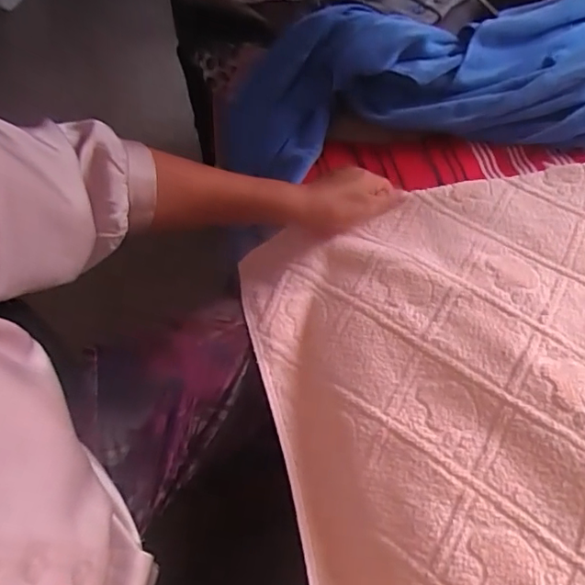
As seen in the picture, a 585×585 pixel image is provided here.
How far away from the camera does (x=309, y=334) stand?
54.0 centimetres

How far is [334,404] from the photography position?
1.626 ft

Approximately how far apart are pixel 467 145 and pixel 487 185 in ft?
0.210

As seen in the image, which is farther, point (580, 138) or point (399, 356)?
point (580, 138)

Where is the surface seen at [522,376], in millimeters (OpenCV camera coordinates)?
(197, 72, 453)

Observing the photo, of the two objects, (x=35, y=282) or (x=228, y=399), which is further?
(x=228, y=399)

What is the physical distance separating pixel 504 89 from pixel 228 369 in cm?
44.7

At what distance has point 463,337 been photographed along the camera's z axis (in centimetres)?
48.7

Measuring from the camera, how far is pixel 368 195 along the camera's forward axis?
55.0 centimetres

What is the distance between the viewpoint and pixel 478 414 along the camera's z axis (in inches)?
17.79

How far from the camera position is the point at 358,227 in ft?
1.875

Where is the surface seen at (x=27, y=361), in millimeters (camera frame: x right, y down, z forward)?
(-150, 39, 315)

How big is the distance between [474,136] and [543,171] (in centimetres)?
9.1

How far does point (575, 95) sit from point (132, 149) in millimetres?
484

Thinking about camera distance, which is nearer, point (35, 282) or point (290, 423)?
point (35, 282)

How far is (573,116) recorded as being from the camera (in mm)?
590

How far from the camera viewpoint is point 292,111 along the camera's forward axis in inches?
27.03

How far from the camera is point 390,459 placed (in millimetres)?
456

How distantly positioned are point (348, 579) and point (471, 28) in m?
0.608

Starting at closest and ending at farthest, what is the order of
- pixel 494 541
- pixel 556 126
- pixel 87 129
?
1. pixel 494 541
2. pixel 87 129
3. pixel 556 126

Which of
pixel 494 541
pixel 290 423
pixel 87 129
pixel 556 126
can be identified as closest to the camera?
pixel 494 541

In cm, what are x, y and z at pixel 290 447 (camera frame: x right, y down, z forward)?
(-0.1, 14.5, 51.0)

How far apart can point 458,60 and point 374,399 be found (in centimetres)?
41.4
